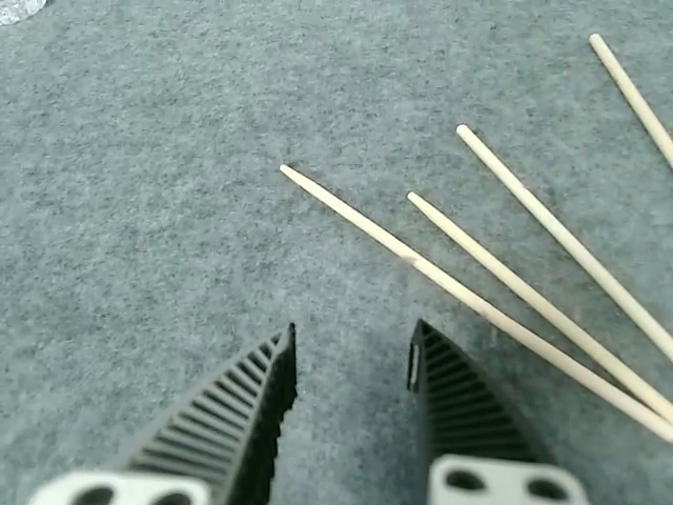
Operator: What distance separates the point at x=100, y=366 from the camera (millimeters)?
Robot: About 203mm from the camera.
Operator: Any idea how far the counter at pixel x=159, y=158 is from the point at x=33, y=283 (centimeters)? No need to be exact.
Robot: I get 9cm.
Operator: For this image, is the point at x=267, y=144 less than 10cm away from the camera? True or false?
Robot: False
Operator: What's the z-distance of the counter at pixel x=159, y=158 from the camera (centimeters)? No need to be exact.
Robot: 26cm or so.
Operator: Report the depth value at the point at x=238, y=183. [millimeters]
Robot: That's 243mm.
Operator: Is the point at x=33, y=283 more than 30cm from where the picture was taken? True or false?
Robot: False
